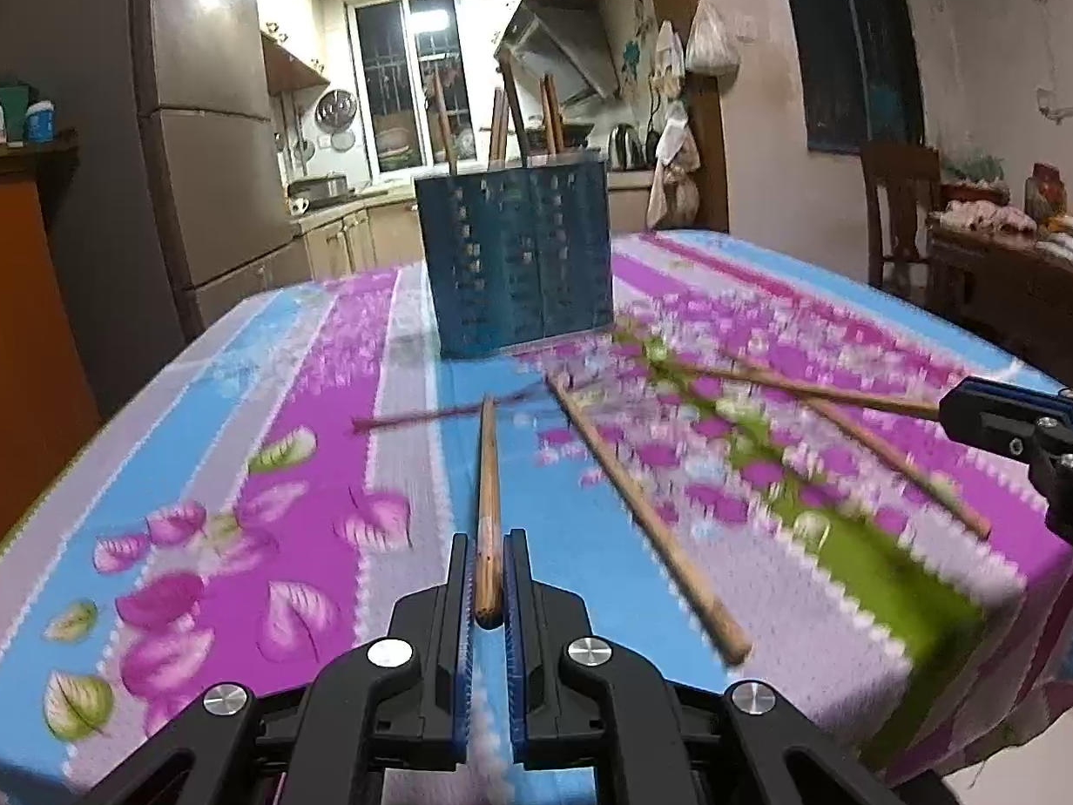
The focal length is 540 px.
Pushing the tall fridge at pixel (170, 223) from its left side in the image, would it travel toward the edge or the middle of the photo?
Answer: The middle.
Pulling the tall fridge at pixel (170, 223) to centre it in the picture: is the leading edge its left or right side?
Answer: Right.
